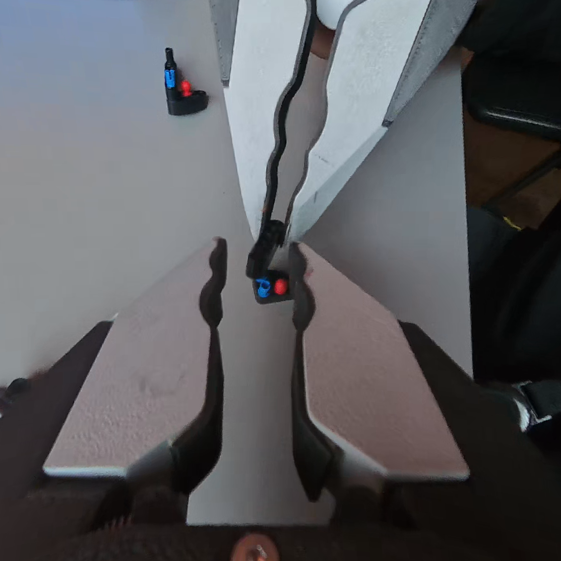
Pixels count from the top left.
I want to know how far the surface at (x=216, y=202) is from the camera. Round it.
Somewhere near 22 cm.
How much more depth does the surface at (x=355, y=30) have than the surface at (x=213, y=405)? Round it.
About 6 cm further away.
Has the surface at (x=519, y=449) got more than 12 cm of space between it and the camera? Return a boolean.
False
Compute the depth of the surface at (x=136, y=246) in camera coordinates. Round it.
The surface at (x=136, y=246) sits about 20 cm away.
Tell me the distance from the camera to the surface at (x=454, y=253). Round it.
Maybe 23 cm.
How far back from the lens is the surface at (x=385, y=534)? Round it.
About 5 cm from the camera.
